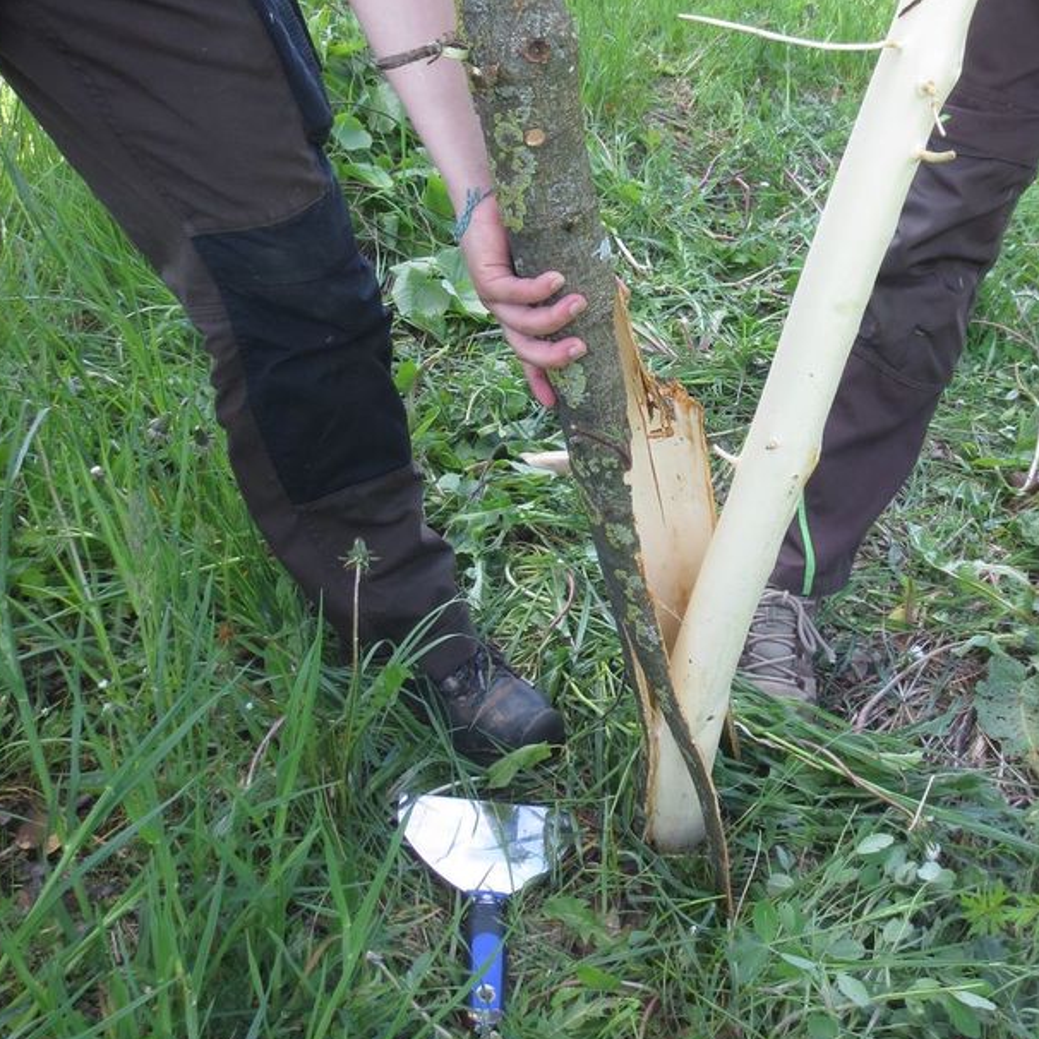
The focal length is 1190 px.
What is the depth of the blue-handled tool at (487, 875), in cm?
138.2
